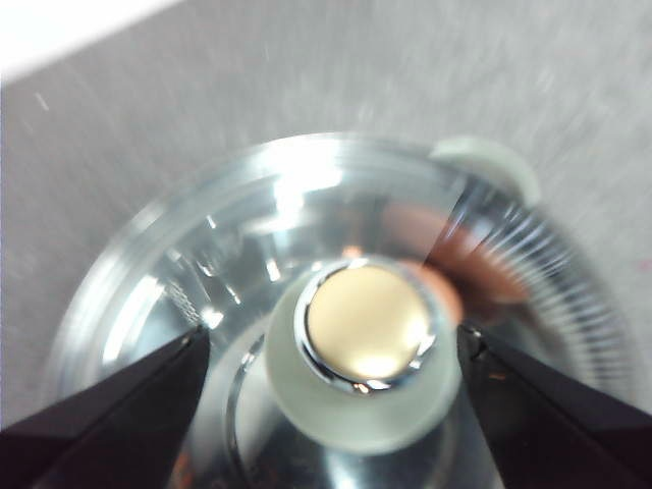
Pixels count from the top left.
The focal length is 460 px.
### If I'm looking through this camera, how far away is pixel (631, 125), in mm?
~447 mm

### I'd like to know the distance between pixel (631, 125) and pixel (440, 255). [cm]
~31.9 cm

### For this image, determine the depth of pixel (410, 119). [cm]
~44.6 cm

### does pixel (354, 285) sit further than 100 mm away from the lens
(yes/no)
yes

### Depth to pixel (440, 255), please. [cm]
~25.8 cm

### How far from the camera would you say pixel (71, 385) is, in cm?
~19.2 cm

